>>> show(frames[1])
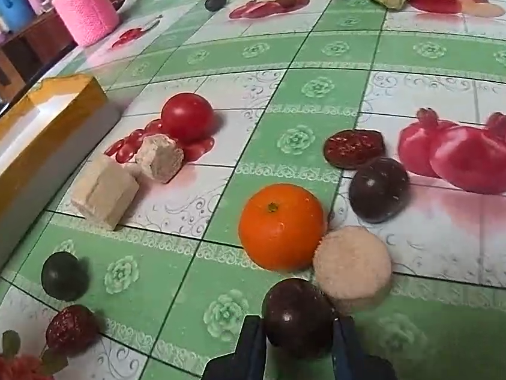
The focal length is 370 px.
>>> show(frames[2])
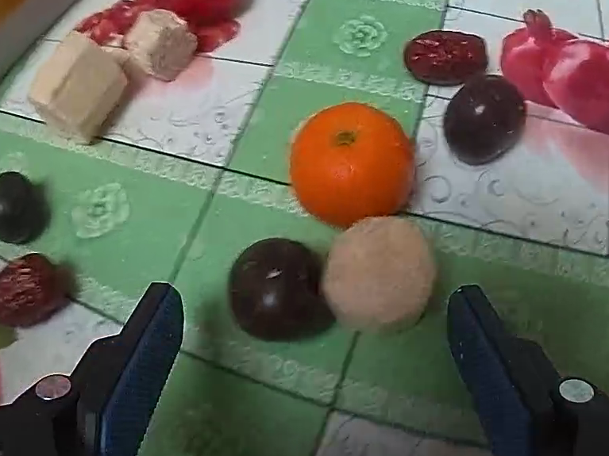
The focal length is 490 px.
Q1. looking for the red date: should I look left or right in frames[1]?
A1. right

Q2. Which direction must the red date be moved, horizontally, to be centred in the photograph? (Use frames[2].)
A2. left

